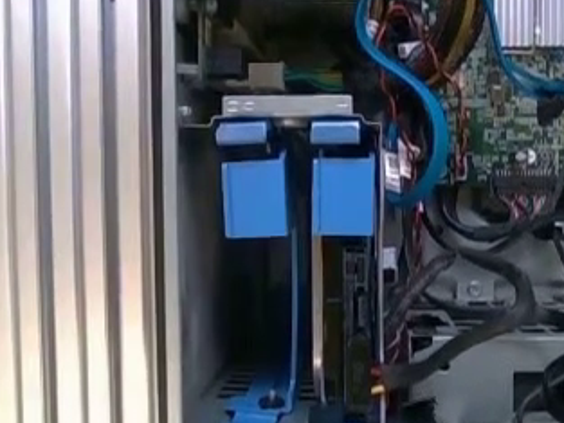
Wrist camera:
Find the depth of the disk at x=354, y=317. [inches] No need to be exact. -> About 10 inches.
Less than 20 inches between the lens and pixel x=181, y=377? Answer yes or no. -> Yes.
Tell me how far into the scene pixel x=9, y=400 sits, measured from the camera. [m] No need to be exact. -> About 0.42 metres.
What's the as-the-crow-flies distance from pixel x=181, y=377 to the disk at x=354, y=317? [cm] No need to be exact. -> About 6 centimetres.
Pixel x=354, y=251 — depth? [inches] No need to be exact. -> About 10 inches.
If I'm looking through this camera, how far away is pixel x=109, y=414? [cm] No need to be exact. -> About 41 centimetres.
